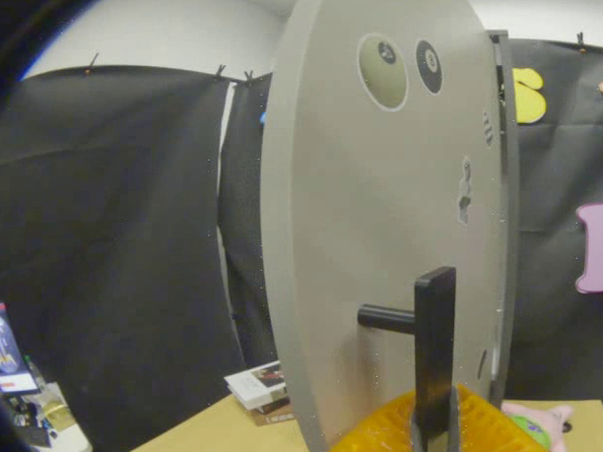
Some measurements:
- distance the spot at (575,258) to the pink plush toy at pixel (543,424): 53.6 centimeters
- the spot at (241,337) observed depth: 130.3 centimeters
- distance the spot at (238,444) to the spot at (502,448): 86.7 centimeters
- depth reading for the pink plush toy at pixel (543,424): 39.9 centimeters
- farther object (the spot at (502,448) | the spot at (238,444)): The spot at (238,444)
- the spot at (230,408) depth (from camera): 84.7 centimeters
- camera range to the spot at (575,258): 61.8 centimeters
